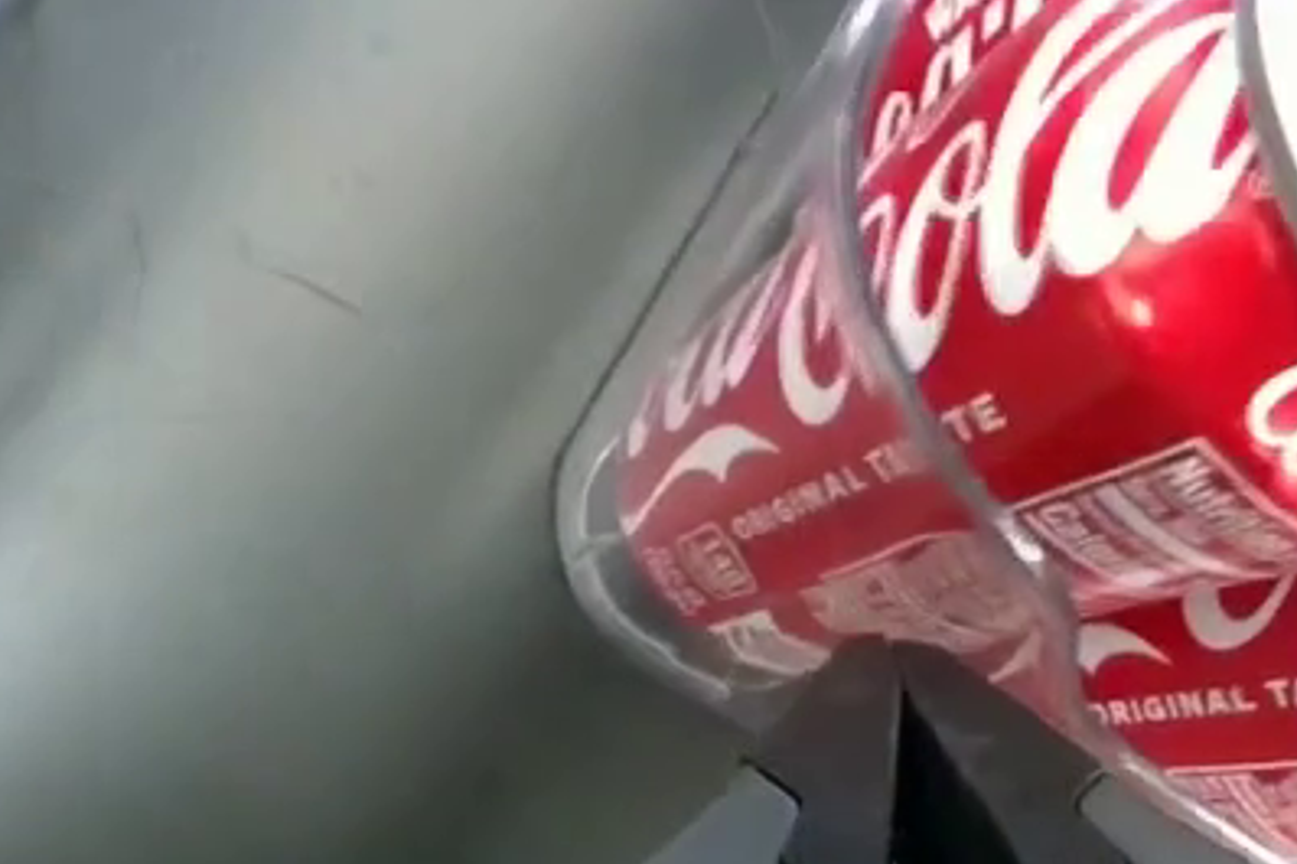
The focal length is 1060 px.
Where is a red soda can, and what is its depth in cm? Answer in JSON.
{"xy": [1239, 223], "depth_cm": 8.3}
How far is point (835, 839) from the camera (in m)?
0.065
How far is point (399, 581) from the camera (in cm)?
16.3
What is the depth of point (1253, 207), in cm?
8.2
